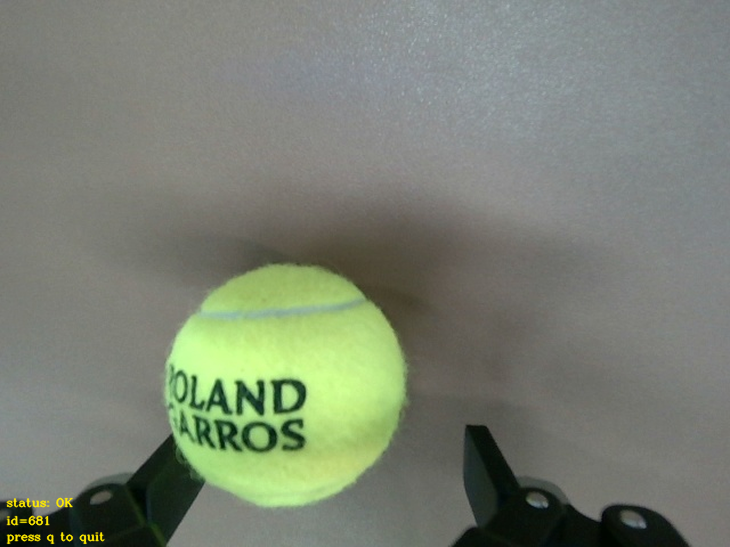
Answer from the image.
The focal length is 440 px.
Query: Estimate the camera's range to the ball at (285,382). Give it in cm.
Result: ~9.9 cm
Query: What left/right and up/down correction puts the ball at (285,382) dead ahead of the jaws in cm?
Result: Left by 0.8 cm, then up by 4.3 cm
